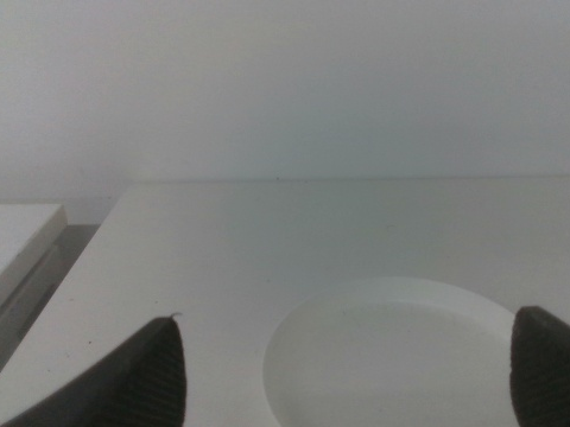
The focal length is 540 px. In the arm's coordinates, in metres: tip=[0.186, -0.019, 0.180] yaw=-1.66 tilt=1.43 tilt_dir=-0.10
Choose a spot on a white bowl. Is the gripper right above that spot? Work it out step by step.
White bowl: pixel (390, 349)
Spot straight below the gripper: below the picture
Offset right in the picture ≈ 0.046 m
Offset up in the picture ≈ 0.199 m
Picture right, in the arm's axes = (cos(yaw), sin(yaw)) = (cos(-1.66), sin(-1.66)) = (-0.089, -0.996)
Picture up, in the arm's axes = (-sin(yaw), cos(yaw)) = (0.996, -0.089)
Move = offset right × picture right + offset up × picture up = 0.046 × (-0.089, -0.996) + 0.199 × (0.996, -0.089) = (0.194, -0.064) m
Target = tip + move = (0.186, -0.019) + (0.194, -0.064) = (0.380, -0.083) m
Distance to move = √(0.194² + (-0.064)²) = 0.204 m
Lined up (within 0.02 m)? 0.204 ≥ 0.02, so no
